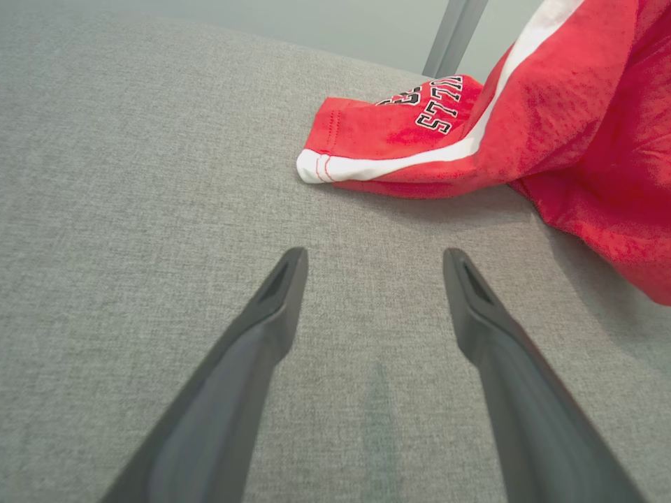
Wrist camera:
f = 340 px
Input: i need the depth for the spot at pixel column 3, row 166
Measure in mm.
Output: 169 millimetres
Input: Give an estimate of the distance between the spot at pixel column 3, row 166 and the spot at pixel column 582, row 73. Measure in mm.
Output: 284 millimetres
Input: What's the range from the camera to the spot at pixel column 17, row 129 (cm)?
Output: 18.6 centimetres
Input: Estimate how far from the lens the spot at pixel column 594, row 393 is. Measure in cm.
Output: 15.7 centimetres
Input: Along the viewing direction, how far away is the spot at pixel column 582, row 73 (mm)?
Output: 150 millimetres
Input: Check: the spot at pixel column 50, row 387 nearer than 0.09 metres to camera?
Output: no
